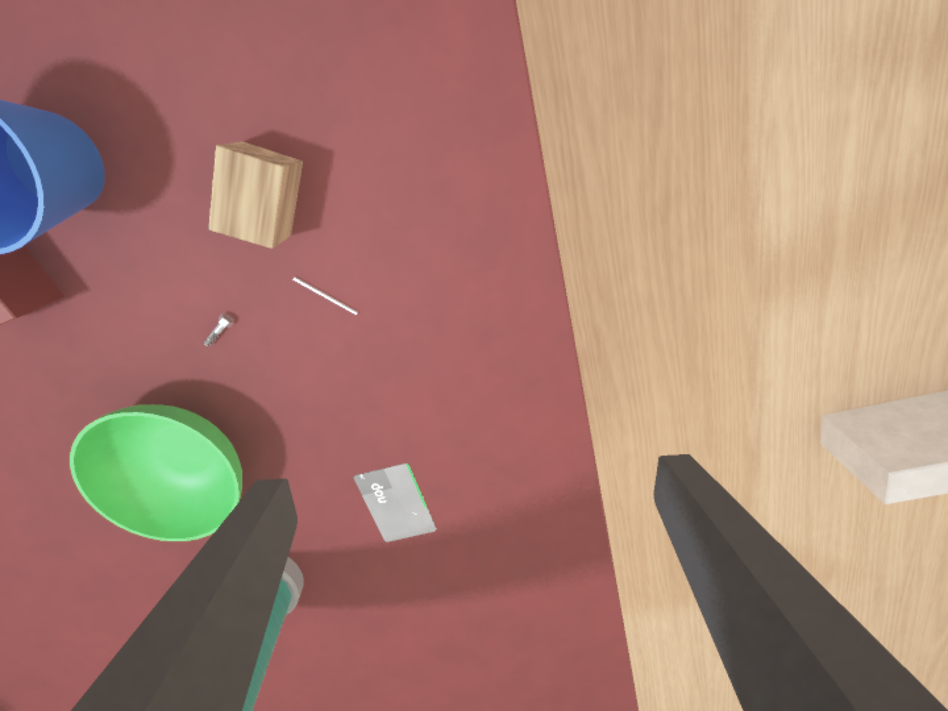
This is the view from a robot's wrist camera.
Prompt: How does the arm need to move the fingertips, in the gripper frame, to reach the cup near x=54, y=170?
A. 23.7 centimeters to the left; 5.4 centimeters up; 22.1 centimeters forward
B. 23.7 centimeters to the left; 5.4 centimeters down; 22.1 centimeters forward
C. 23.7 centimeters to the right; 5.4 centimeters up; 22.1 centimeters forward
D. 23.7 centimeters to the right; 5.4 centimeters down; 22.1 centimeters forward
Response: A.

Prompt: How does the arm need to move the fingertips, in the gripper frame, to reach the block near x=253, y=194?
A. 13.1 centimeters to the right; 3.8 centimeters down; 23.6 centimeters forward
B. 13.1 centimeters to the left; 3.8 centimeters up; 23.6 centimeters forward
C. 13.1 centimeters to the right; 3.8 centimeters up; 23.6 centimeters forward
D. 13.1 centimeters to the left; 3.8 centimeters down; 23.6 centimeters forward
Response: B.

Prompt: How does the arm need to move the fingertips, in the gripper frame, to reach the card near x=395, y=502?
A. 6.5 centimeters to the right; 25.0 centimeters up; 27.3 centimeters forward
B. 6.5 centimeters to the left; 25.0 centimeters up; 27.3 centimeters forward
C. 6.5 centimeters to the right; 25.0 centimeters down; 27.3 centimeters forward
D. 6.5 centimeters to the left; 25.0 centimeters down; 27.3 centimeters forward
Response: D.

Prompt: Verify: TCP axis passes within 5 centimeters of the driver bit near x=324, y=295.
A. Yes
B. No
Response: B.

